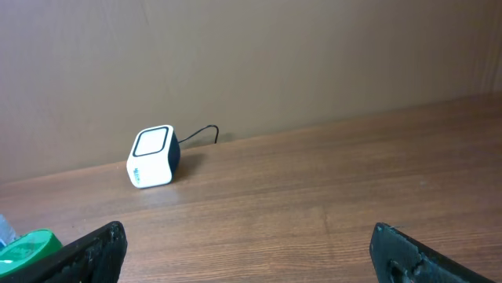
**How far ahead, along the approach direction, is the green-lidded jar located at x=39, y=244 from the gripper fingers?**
About 14.3 cm

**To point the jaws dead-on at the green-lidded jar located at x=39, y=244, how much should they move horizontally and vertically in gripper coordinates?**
24.4 cm to the left; 16.0 cm down

